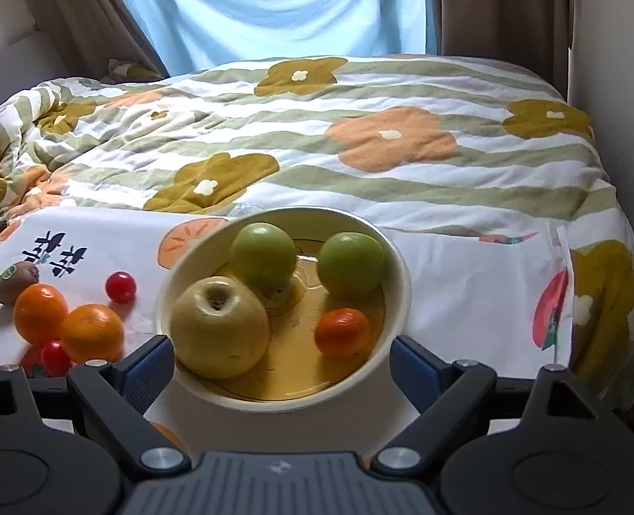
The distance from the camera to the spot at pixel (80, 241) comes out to 0.449 m.
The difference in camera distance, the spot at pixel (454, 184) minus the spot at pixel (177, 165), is -0.211 m.
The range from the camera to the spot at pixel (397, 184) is 0.738 m.
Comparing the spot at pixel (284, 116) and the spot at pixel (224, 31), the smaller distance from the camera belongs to the spot at pixel (284, 116).
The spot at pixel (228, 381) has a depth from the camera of 0.281 m.
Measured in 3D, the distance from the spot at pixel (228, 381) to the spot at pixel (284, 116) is 0.846 m.
